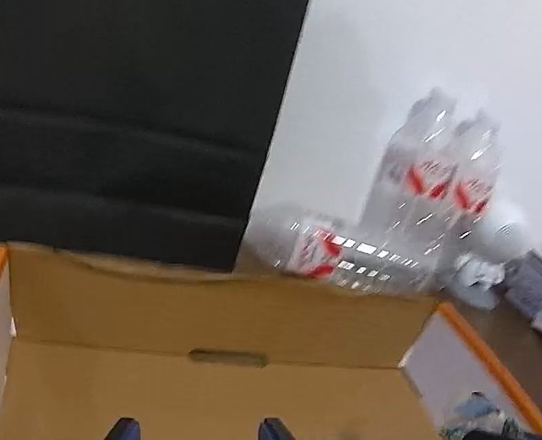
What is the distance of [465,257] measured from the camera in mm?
633

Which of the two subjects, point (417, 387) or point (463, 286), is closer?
point (417, 387)

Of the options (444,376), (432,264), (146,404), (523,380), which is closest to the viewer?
(146,404)

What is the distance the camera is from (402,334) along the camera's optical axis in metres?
0.40

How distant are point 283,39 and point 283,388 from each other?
26.7cm

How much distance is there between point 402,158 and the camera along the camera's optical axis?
1.841ft

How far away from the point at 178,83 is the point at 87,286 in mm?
177

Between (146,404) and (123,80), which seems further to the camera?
(123,80)

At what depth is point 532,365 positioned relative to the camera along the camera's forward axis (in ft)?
1.68

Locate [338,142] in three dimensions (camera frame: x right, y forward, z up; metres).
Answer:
(0.077, 0.571, 0.088)

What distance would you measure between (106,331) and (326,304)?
156 mm

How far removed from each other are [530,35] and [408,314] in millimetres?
425

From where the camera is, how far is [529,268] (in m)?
0.66

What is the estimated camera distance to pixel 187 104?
0.40 meters

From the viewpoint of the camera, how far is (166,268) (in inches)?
12.72

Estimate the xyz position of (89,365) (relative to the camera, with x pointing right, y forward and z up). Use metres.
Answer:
(-0.118, 0.309, -0.094)

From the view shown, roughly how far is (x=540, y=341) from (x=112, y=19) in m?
0.60

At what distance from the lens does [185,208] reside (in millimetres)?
430

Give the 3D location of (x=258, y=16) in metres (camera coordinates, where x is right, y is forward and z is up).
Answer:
(-0.006, 0.381, 0.161)

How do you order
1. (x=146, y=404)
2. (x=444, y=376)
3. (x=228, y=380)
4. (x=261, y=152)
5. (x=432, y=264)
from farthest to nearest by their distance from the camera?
1. (x=432, y=264)
2. (x=261, y=152)
3. (x=444, y=376)
4. (x=228, y=380)
5. (x=146, y=404)

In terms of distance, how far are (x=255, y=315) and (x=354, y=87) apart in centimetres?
30.8

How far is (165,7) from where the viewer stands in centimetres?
36.6

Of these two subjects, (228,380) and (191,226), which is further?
(191,226)
